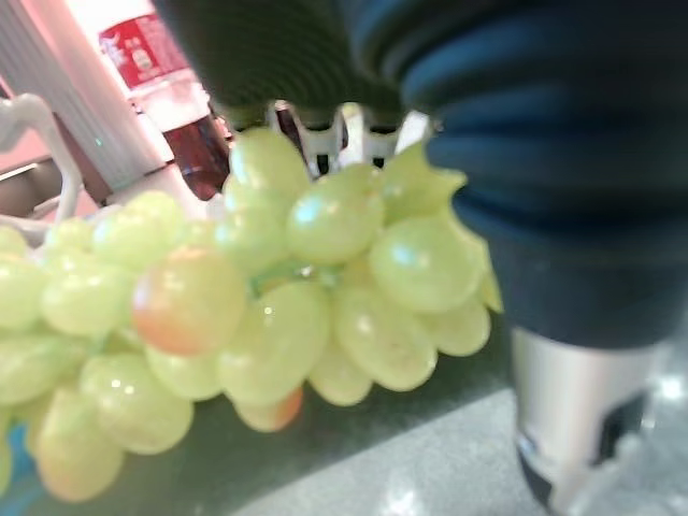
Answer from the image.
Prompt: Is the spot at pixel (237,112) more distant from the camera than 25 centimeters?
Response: No.

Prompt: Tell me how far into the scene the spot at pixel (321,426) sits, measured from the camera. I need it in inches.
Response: About 4.4 inches.

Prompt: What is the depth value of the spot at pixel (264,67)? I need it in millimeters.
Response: About 78 millimeters.

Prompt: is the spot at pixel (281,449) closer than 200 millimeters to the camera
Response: Yes.

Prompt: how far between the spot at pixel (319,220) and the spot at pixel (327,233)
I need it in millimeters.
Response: About 4 millimeters.

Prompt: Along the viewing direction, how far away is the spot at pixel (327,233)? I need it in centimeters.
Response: About 9.3 centimeters.

